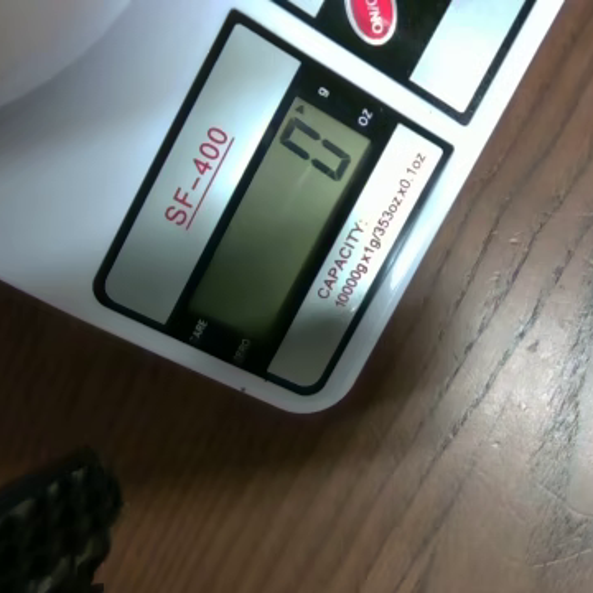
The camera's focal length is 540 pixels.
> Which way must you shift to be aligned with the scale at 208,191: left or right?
left
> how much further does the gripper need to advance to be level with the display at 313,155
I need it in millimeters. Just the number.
50
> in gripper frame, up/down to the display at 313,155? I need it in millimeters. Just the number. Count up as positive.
48
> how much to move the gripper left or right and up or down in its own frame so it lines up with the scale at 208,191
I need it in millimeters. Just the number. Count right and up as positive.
(-34, 42)
